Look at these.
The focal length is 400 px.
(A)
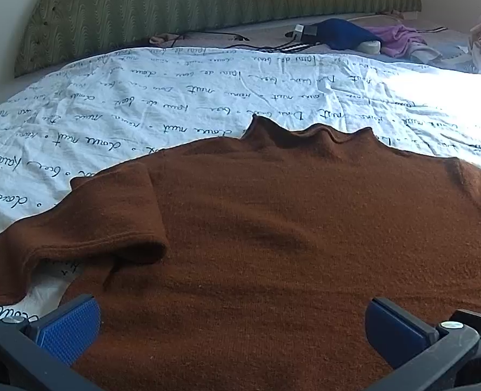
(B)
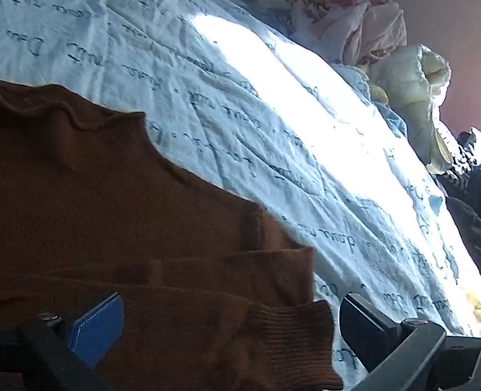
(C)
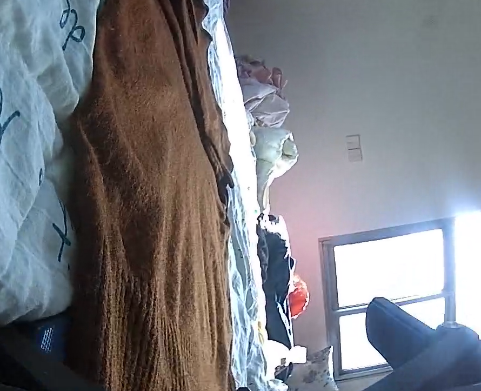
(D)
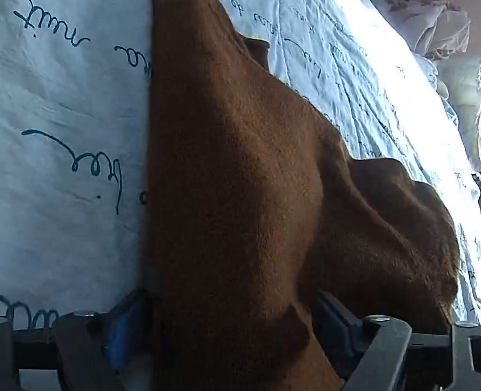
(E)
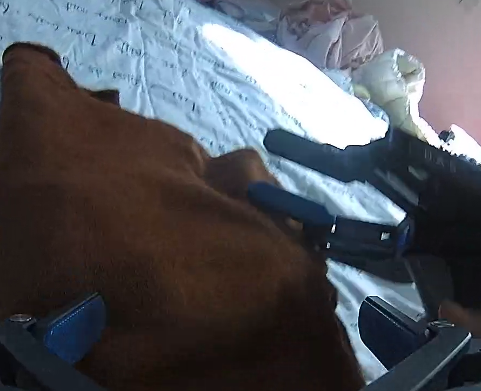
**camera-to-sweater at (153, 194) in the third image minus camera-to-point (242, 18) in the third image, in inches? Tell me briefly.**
Around -91.5 inches, I think.

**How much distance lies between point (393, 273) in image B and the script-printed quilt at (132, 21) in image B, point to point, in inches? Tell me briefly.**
roughly 15.6 inches

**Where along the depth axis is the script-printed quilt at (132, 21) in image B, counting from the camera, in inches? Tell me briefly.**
Approximately 15.7 inches.

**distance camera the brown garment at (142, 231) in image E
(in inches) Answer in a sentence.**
The brown garment at (142, 231) in image E sits about 7.8 inches away.

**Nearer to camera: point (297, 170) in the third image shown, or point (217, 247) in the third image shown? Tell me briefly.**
Point (217, 247) in the third image shown, it seems.

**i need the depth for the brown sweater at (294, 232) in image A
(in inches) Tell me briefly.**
13.5 inches.

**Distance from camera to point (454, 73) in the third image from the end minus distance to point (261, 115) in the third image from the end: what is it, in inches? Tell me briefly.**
by 42.5 inches

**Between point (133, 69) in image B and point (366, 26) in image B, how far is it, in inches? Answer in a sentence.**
I'd say 29.6 inches.

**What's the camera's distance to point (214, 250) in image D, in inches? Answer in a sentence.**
It's 5.7 inches away.

